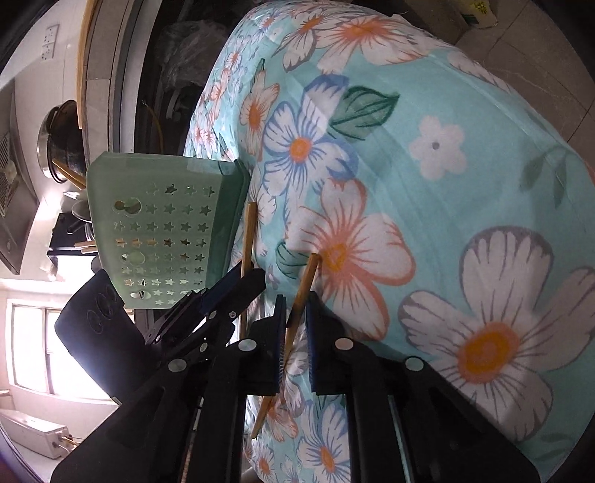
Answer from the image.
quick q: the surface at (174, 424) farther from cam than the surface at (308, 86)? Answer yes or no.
No.

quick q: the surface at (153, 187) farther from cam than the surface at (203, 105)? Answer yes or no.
No.

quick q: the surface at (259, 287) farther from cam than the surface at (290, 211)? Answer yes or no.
Yes.

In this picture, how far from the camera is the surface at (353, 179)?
It's 7.7 centimetres away.

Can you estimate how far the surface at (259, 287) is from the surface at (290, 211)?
I get 6.7 centimetres.

